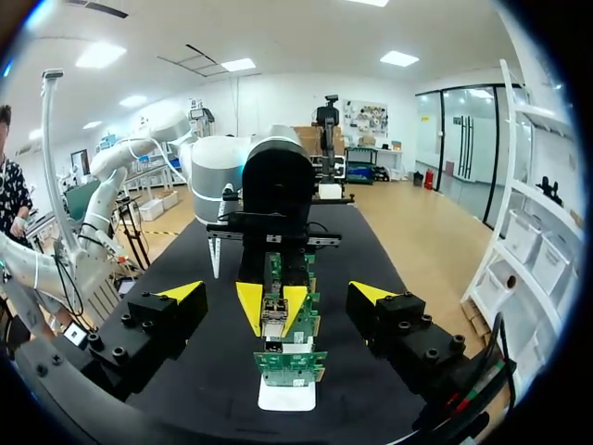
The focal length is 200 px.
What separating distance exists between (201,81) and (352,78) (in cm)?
348.0

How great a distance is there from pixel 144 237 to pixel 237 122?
10.369 ft

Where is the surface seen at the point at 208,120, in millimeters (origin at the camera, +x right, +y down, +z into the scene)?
(-1810, -2286, 3989)

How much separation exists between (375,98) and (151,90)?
539.0 centimetres

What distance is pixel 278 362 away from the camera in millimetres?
146

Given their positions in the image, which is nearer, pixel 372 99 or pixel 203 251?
pixel 203 251

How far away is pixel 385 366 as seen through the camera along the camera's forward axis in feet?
0.686

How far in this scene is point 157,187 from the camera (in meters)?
4.666

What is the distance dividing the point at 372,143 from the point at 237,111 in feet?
10.329

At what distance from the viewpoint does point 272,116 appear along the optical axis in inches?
153.57

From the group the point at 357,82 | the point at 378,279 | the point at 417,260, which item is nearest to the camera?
the point at 378,279

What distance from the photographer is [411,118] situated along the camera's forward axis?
3.581 m

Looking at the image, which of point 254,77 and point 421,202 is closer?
point 421,202

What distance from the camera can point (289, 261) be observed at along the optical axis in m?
0.185

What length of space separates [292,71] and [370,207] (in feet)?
10.975

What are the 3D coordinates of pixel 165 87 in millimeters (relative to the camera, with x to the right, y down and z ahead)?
(-2911, -3156, 3349)

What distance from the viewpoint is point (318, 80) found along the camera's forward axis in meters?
3.490

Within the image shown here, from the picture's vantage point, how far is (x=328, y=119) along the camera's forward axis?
7.177ft

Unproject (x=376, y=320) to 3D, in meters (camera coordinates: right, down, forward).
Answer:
(0.040, 0.045, 0.070)

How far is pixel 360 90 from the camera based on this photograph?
11.436 feet

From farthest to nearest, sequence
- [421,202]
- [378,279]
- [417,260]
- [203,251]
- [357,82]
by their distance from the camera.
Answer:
[357,82] → [421,202] → [417,260] → [203,251] → [378,279]

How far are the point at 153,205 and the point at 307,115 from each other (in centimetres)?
354.5
